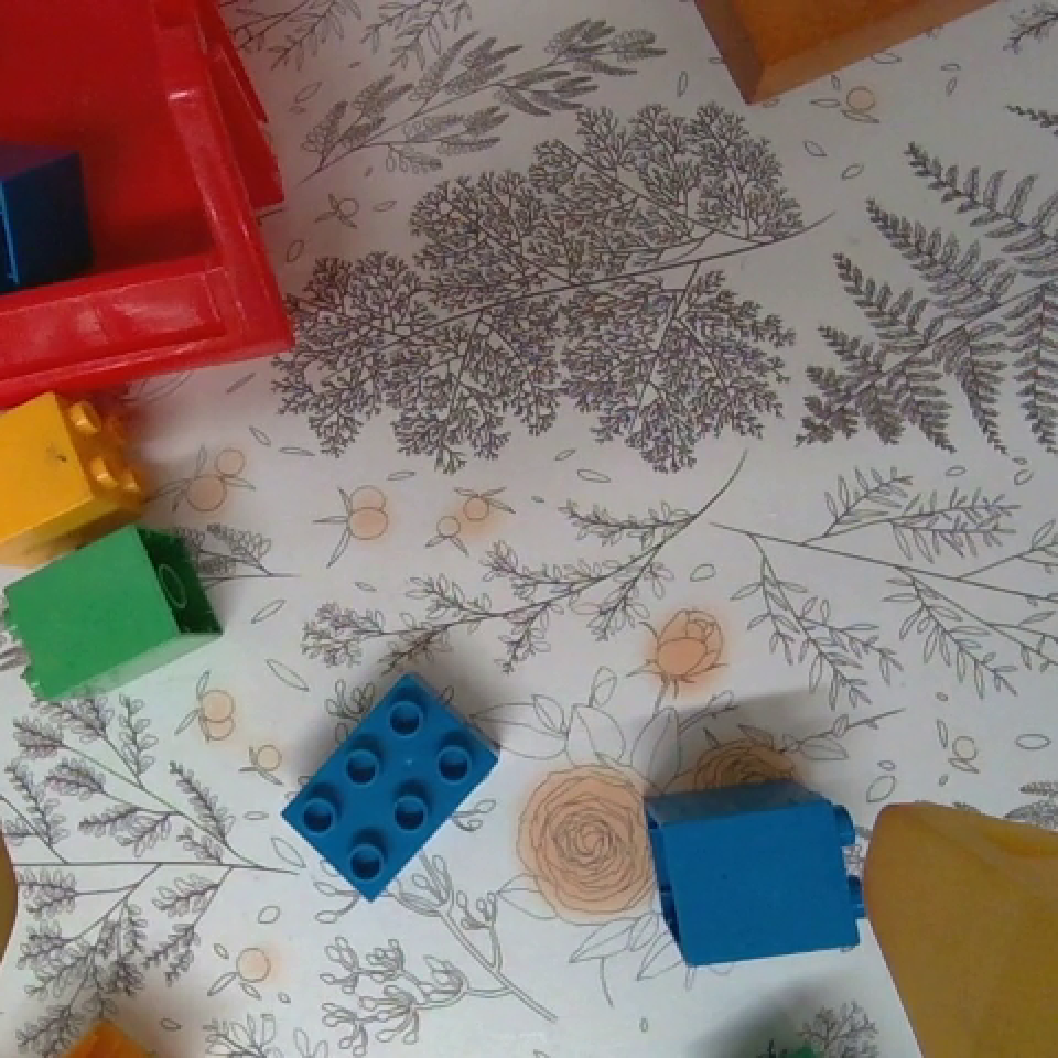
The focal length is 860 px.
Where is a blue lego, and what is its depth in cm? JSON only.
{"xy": [748, 858], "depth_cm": 19.2}
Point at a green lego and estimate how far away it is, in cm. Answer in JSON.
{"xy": [117, 607], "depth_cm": 21.3}
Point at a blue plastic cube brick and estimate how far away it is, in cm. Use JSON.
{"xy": [411, 761], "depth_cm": 21.3}
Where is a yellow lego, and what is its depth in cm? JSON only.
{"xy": [38, 479], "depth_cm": 21.9}
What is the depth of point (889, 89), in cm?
24.1
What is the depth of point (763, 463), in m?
0.232
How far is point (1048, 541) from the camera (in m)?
0.222
